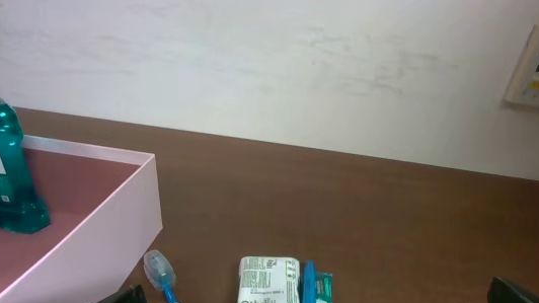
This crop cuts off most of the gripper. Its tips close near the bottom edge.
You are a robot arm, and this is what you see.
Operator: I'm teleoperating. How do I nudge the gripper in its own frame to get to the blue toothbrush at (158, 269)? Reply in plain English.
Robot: The hand-frame displacement from the fingertips to the blue toothbrush at (158, 269) is 0.131 meters left, 0.120 meters down and 0.159 meters forward.
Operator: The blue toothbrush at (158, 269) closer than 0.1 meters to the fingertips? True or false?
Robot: False
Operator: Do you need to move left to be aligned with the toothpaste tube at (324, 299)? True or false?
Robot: False
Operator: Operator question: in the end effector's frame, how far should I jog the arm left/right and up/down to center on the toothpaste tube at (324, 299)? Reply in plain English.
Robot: The in-plane displacement from the gripper axis to the toothpaste tube at (324, 299) amounts to 0.017 meters right and 0.145 meters down.
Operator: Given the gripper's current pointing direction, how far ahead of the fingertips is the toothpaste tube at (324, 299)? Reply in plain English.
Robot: The forward distance from the fingertips along the gripper's pointing direction to the toothpaste tube at (324, 299) is 0.150 meters.
